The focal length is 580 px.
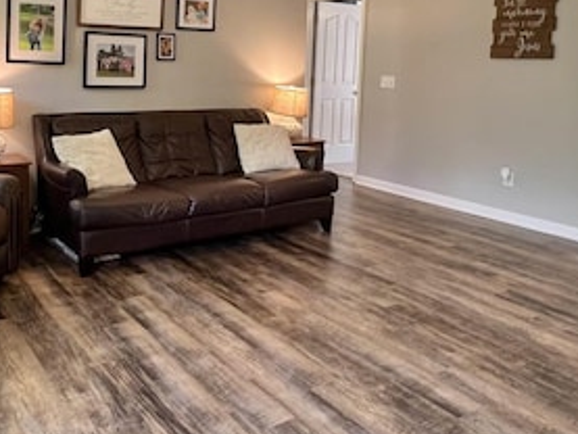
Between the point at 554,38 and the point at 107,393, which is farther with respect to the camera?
the point at 554,38

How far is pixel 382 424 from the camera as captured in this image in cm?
239

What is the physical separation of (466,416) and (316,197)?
2236mm

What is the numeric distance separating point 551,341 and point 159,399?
194 centimetres

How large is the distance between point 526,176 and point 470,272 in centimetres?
153

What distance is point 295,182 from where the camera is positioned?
14.2 ft

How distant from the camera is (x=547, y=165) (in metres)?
5.11

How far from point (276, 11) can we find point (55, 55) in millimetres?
2142

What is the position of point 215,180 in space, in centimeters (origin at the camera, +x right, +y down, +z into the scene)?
(-55, -28, 424)

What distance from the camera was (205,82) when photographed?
4.86 metres

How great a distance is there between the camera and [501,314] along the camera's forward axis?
3498 millimetres

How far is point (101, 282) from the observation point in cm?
338

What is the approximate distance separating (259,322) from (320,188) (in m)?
1.64

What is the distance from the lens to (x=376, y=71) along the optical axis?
20.4 feet

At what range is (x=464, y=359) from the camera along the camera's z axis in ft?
9.68

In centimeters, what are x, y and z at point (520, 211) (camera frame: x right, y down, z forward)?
(184, -11, 535)

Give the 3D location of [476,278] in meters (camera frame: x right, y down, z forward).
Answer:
(1.10, 0.33, 4.01)

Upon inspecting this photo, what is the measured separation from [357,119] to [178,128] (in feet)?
8.39

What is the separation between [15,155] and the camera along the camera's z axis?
12.4 feet

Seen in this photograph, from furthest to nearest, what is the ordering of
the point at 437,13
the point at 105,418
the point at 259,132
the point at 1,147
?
the point at 437,13
the point at 259,132
the point at 1,147
the point at 105,418

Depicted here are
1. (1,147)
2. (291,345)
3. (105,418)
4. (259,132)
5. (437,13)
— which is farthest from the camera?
(437,13)

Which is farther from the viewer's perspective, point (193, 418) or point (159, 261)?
point (159, 261)

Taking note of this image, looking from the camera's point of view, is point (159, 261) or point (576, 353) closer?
point (576, 353)
